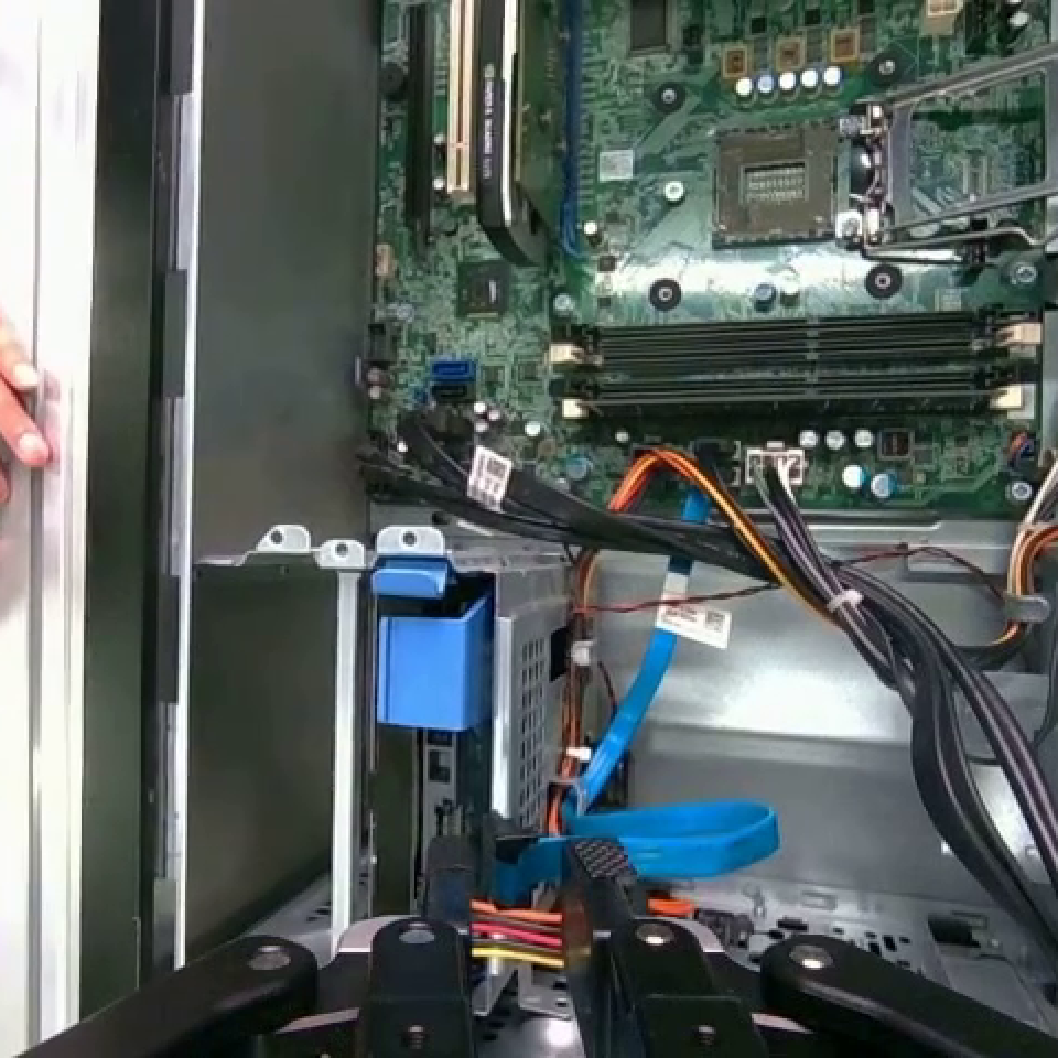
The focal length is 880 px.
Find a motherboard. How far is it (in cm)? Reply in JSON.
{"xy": [668, 230], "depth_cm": 33.0}
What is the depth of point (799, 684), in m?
0.331
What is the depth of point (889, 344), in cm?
29.7
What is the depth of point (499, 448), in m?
0.348
